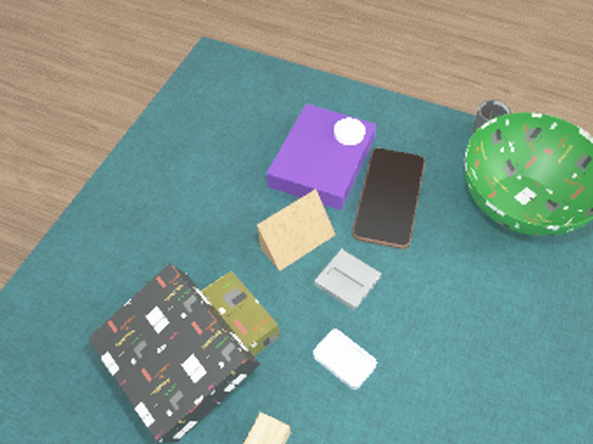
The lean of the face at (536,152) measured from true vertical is 45 deg.
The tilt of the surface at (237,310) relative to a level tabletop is 0 deg.
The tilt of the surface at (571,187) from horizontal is 41 deg.
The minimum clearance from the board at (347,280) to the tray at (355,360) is 0.037m.
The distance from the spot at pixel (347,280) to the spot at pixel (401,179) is 0.179m.
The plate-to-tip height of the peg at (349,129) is 0.009m.
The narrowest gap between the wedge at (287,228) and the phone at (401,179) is 0.022m.
